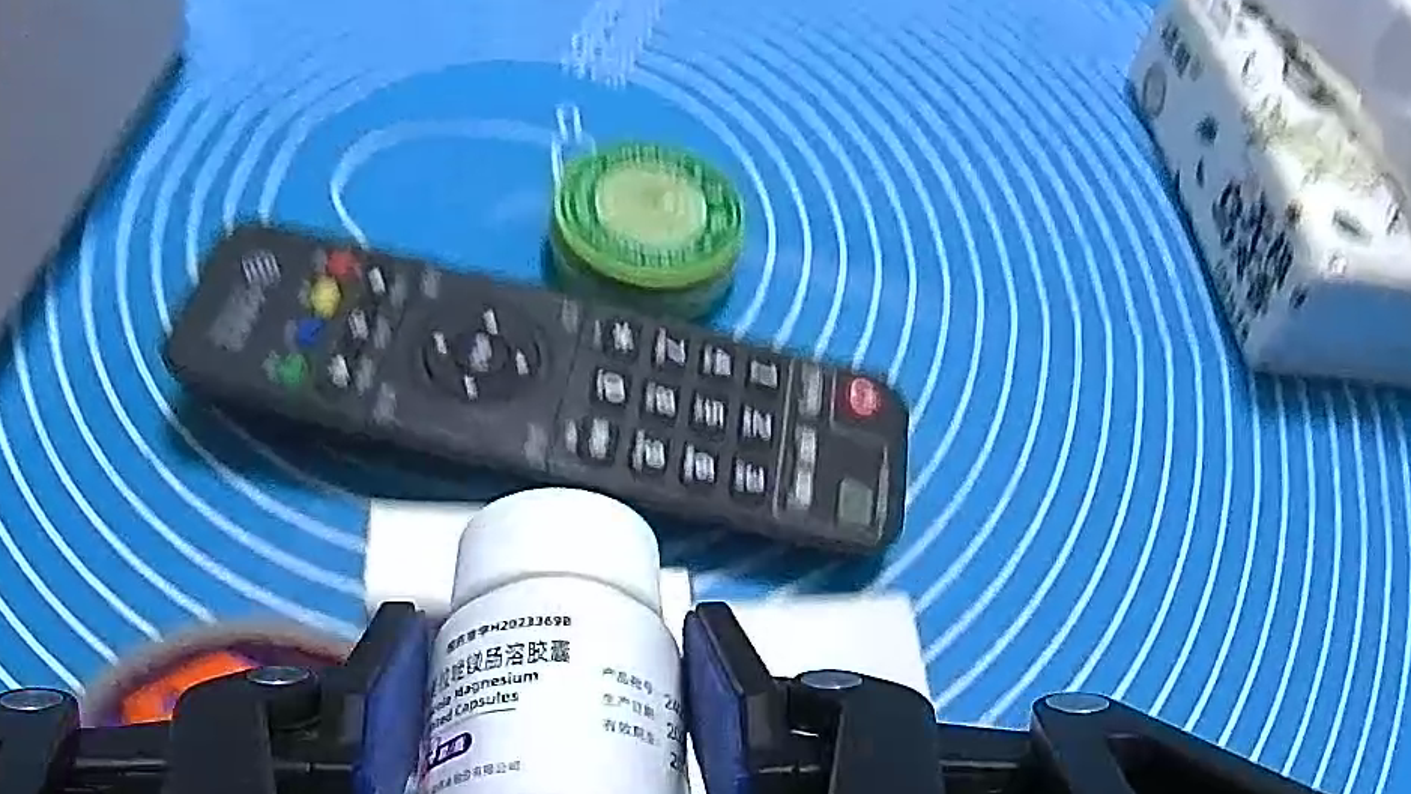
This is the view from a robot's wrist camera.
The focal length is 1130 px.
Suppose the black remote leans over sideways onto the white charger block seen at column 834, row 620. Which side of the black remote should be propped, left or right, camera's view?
right

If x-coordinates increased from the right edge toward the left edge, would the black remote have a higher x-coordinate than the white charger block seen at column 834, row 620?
yes

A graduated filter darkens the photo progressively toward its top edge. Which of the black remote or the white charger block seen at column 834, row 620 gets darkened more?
the black remote

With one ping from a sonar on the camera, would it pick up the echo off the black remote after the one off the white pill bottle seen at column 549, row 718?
yes

